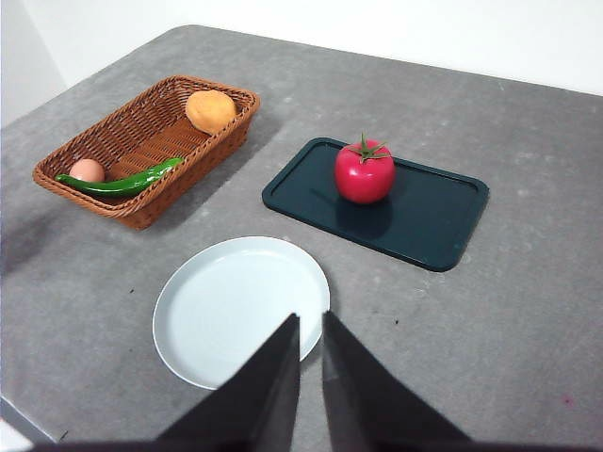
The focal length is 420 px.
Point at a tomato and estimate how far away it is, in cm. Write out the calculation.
Pixel: (365, 172)
Opposite edges: (365, 137), (365, 202)
Span in the image = 202 − 137 = 65 px
Real span ≈ 8.2 cm
Distance from the camera = focal length × real span ÷ span in the image = 420 × 8.2 ÷ 65 = 53.0 cm
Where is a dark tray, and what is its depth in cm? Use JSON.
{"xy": [433, 217], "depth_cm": 52.4}
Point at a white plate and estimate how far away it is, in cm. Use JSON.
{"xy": [203, 315], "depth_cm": 45.5}
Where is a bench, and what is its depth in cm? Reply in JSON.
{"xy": [528, 320], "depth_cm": 42.6}
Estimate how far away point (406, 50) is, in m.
0.795
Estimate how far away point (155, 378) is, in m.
0.416
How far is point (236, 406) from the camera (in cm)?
7.6
